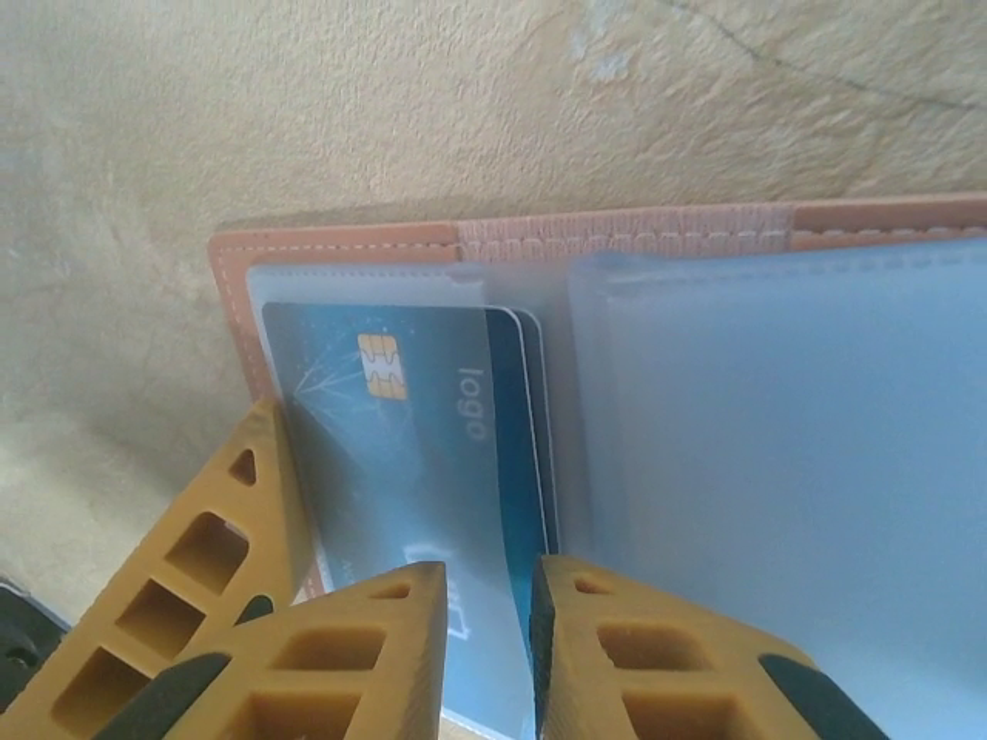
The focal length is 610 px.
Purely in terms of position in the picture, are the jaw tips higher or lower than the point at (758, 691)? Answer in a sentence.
The jaw tips are higher in the picture.
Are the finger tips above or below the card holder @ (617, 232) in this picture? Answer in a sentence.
The finger tips appear below the card holder @ (617, 232) in the picture.
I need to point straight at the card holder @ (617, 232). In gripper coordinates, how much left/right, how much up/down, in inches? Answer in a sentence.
Shift 0.6 in right and 2.1 in up.
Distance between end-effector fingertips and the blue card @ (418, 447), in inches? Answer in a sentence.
I estimate 1.0 in.
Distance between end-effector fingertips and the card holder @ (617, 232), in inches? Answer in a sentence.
I estimate 2.2 in.
